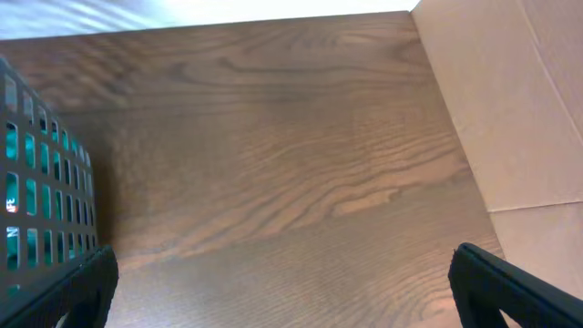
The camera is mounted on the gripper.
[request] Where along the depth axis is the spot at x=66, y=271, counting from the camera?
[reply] about 0.075 m
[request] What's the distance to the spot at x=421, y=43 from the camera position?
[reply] about 0.574 m
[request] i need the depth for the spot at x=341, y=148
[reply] about 0.482 m
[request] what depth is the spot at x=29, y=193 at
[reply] about 0.216 m
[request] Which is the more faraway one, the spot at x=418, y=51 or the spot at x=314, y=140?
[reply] the spot at x=418, y=51
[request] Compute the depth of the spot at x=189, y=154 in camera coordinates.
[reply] about 0.431 m
